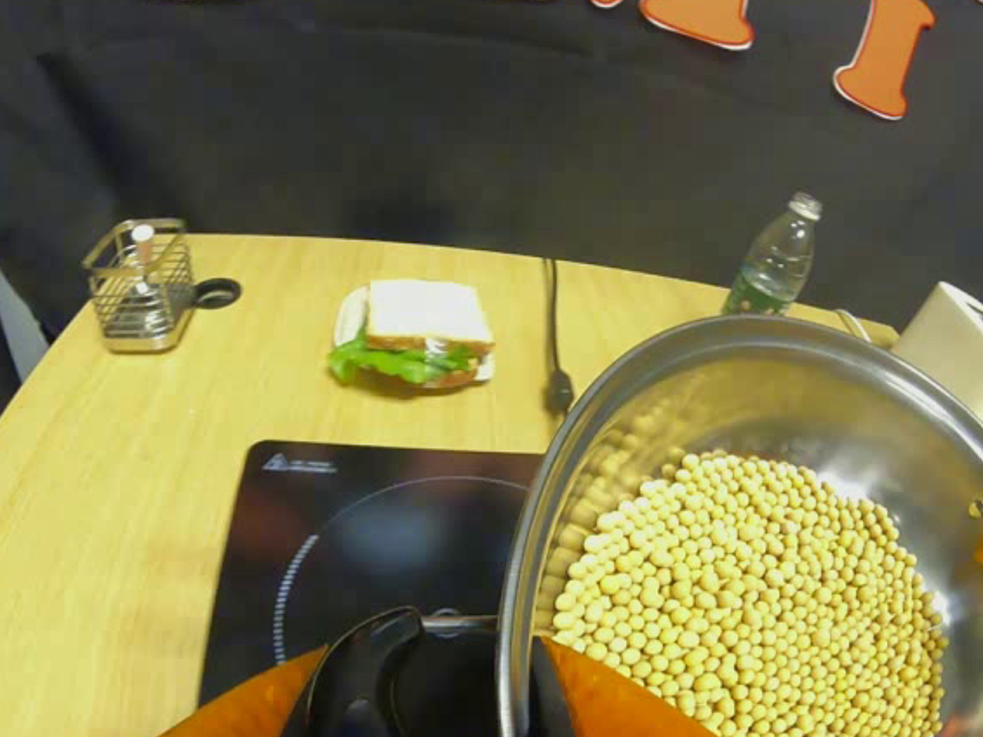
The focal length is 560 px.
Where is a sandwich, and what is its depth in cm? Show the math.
Location: (421, 341)
Edges: (356, 330), (493, 339)
Size in pixels = √((493 - 356)² + (339 - 330)²) = 137 px
Real size ≈ 11.2 cm
Depth = focal length · real size / size in pixels = 560 · 11.2 / 137 = 45.8 cm
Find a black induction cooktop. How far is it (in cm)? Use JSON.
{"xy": [376, 527], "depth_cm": 29.7}
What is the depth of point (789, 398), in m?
0.21
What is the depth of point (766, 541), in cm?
19.7
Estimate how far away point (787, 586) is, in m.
0.18
